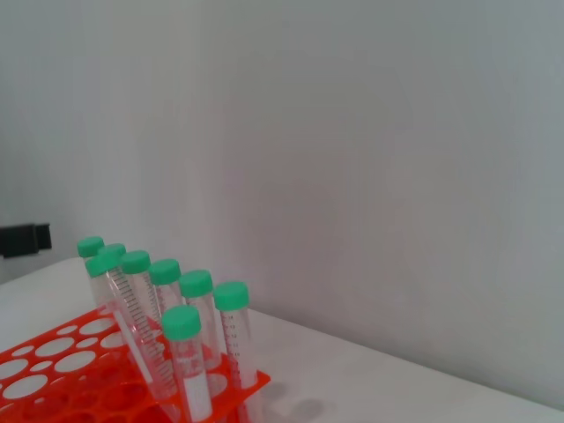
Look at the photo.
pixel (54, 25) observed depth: 61.8cm
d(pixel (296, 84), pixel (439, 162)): 13.5cm
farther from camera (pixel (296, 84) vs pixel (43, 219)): pixel (43, 219)
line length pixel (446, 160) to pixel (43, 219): 64.7cm
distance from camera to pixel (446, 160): 38.9cm
